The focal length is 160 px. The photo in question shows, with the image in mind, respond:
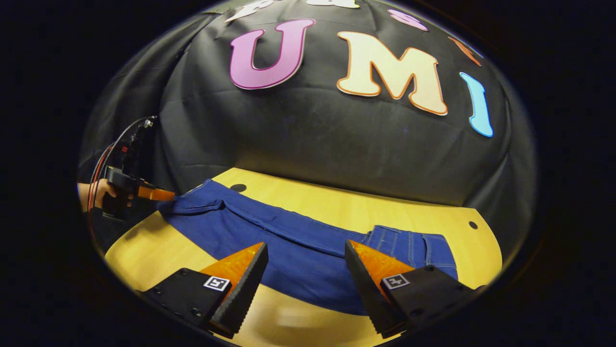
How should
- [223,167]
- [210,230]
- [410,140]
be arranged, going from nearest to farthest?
[210,230], [410,140], [223,167]

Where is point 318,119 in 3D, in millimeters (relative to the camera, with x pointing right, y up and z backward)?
(30, 187, -408)

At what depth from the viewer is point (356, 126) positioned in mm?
395

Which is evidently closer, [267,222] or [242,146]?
[267,222]

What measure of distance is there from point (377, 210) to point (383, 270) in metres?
0.365

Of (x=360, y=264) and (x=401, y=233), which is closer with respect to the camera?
(x=360, y=264)

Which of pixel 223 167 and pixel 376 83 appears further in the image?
pixel 223 167

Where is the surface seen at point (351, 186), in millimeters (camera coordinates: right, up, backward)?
(142, -34, -496)

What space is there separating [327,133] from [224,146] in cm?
39.6

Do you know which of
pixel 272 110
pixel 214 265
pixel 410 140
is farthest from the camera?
pixel 272 110

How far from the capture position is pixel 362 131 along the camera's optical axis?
1.304ft

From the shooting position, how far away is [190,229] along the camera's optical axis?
0.269 meters

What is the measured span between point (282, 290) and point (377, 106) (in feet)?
1.681

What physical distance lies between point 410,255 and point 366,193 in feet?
0.997

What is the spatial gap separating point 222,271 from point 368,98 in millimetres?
478

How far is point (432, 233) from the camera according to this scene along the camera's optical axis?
0.300 m

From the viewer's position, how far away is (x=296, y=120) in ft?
1.390

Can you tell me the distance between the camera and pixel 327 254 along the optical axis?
0.845 ft

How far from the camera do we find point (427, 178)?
1.310 feet

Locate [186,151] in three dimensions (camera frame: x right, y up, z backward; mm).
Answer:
(-595, 143, -570)

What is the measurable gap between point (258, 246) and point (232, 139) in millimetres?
494

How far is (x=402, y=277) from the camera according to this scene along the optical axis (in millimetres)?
61

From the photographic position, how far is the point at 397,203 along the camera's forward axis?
0.448 meters
